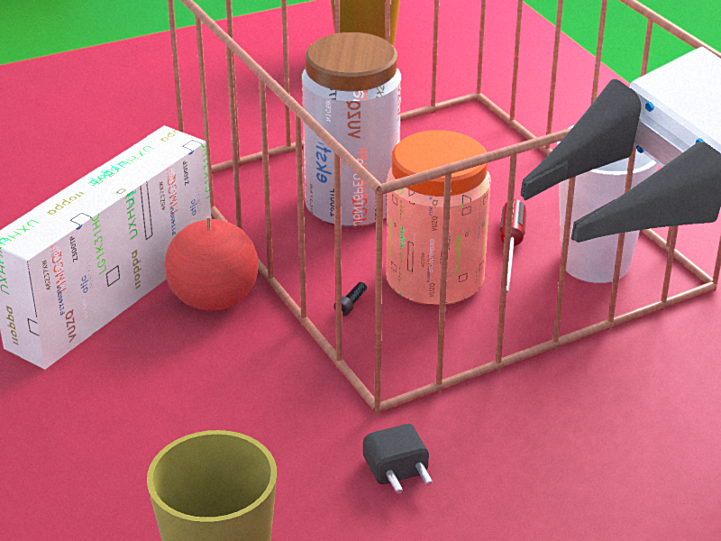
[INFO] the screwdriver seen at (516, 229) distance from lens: 1.052 m.
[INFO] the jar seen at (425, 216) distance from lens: 0.954 m.
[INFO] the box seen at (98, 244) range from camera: 0.949 m.
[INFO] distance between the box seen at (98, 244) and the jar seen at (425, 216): 0.218 m.
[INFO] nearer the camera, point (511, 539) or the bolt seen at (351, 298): Point (511, 539).
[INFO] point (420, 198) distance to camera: 0.951 m.
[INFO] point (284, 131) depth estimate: 1.197 m.
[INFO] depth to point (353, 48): 1.033 m.
